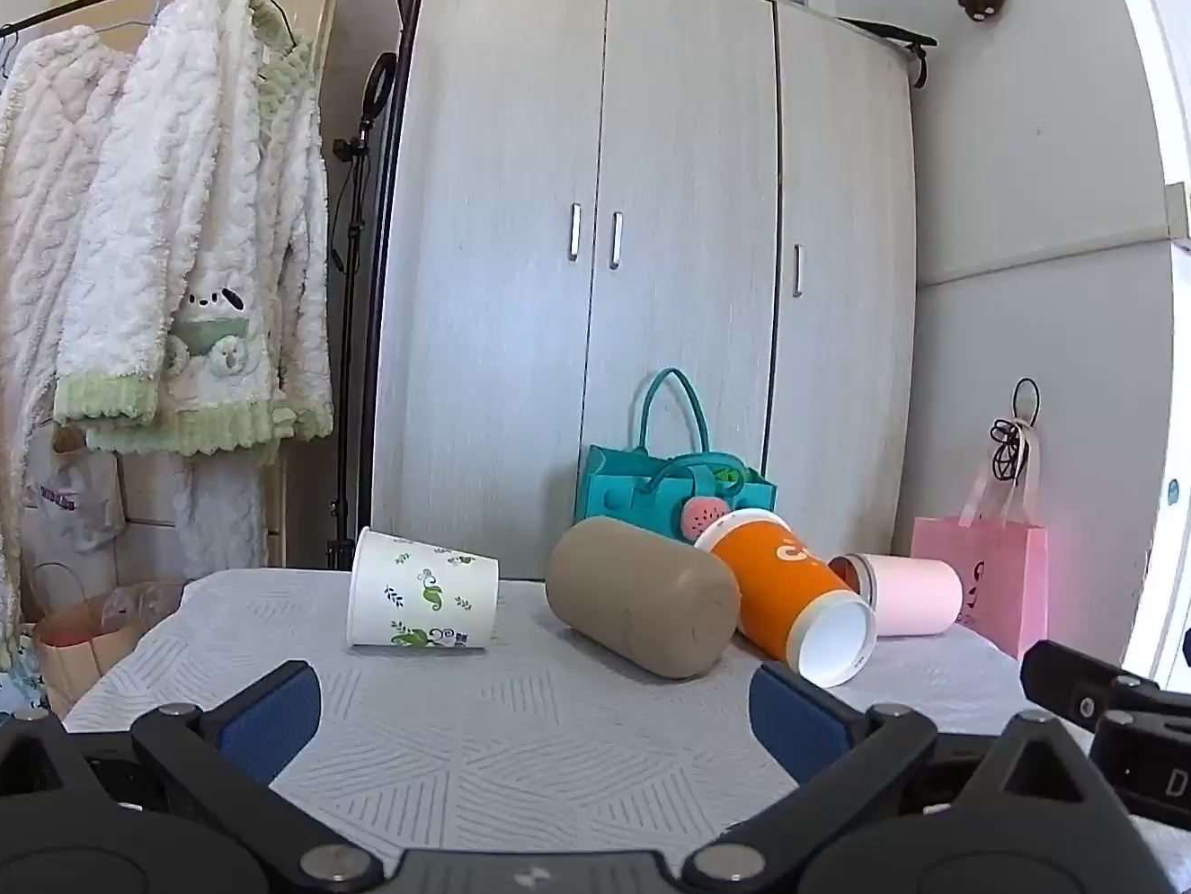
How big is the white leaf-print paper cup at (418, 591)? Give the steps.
True size ~ 7.8 cm
Opposite edges: (351, 585), (496, 599)
Size in the image = sqrt((496 - 351)**2 + (599 - 585)**2) = 146 px
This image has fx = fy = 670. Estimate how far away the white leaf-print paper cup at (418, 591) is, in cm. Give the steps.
Distance = focal length * true size / size in the image = 670 * 7.8 / 146 = 35.8 cm
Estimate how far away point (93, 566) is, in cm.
115.6
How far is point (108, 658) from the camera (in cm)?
83.3
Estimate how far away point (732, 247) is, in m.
1.09
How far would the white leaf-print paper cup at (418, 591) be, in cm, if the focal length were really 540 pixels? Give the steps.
Distance = focal length * true size / size in the image = 540 * 7.8 / 146 = 28.8 cm
